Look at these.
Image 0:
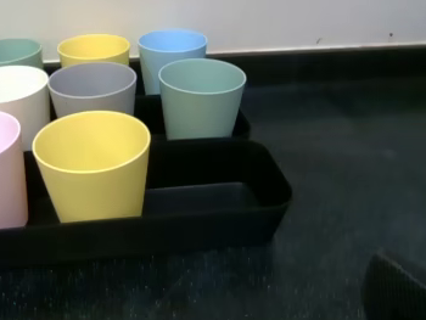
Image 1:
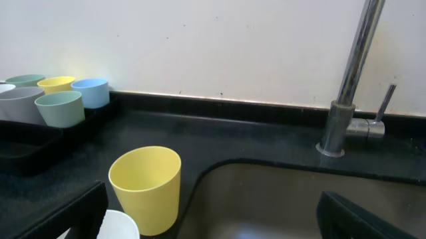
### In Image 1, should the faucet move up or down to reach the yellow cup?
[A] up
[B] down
[B] down

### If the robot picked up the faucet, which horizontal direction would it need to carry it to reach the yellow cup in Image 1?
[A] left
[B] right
[A] left

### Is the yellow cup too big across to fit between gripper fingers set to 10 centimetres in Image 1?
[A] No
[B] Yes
[A] No

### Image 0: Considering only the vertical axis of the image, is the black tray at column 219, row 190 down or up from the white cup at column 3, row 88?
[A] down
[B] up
[A] down

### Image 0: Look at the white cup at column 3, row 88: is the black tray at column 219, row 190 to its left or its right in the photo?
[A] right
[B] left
[A] right

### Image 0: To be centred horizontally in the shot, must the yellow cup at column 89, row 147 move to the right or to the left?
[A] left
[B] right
[B] right

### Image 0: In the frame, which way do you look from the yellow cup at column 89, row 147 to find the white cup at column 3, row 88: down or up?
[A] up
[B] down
[A] up

